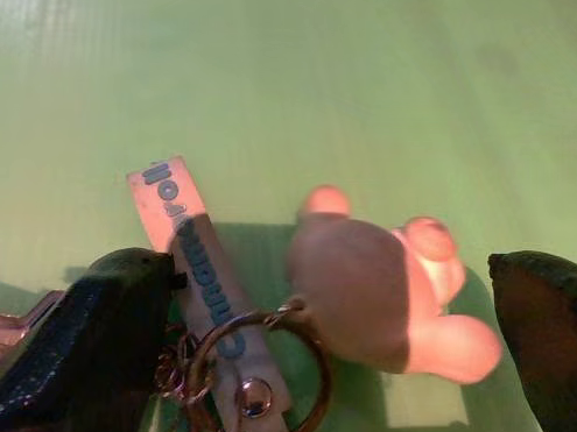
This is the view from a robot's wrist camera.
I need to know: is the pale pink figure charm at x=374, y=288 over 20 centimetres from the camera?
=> Nope.
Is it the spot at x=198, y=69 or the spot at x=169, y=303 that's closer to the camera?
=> spot at x=169, y=303
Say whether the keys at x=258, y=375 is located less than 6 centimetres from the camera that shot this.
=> Nope.
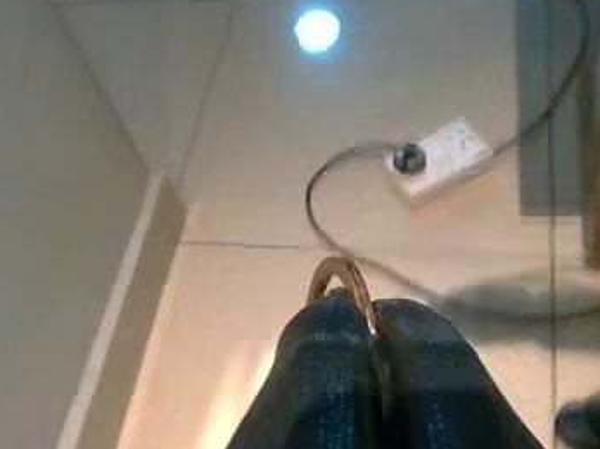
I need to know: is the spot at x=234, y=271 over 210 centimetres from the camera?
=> Nope.
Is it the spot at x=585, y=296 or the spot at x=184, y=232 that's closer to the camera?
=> spot at x=585, y=296
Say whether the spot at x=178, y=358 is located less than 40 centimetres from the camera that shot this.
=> Nope.
